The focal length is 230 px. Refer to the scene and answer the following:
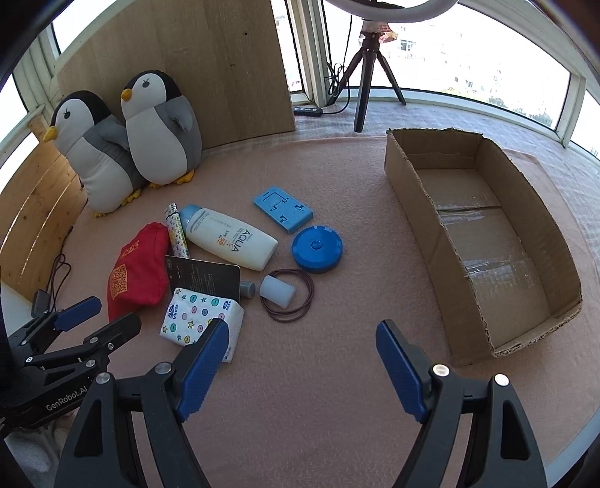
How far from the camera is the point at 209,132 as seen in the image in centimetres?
36.9

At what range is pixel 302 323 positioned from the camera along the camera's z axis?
20.0cm

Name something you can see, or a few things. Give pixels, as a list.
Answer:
- tissue pack [203,319]

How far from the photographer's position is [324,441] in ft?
0.473

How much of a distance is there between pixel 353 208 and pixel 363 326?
13.5cm

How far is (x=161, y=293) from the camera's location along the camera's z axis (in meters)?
0.215

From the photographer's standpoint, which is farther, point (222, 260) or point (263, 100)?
point (263, 100)

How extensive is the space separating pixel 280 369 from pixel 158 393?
13.9 centimetres

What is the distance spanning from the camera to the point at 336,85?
35.6 centimetres

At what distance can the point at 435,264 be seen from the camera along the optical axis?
17.9cm

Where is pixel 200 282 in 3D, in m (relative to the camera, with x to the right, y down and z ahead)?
(-0.100, 0.022, 0.215)

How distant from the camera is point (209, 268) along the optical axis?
20.6 centimetres

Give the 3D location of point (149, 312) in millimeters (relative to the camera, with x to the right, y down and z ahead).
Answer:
(-182, 62, 229)

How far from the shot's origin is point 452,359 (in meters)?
0.158

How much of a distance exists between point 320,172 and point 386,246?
0.462 feet

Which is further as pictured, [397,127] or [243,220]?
[397,127]

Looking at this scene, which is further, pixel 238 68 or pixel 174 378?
pixel 238 68

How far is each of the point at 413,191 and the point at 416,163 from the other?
3.98 inches
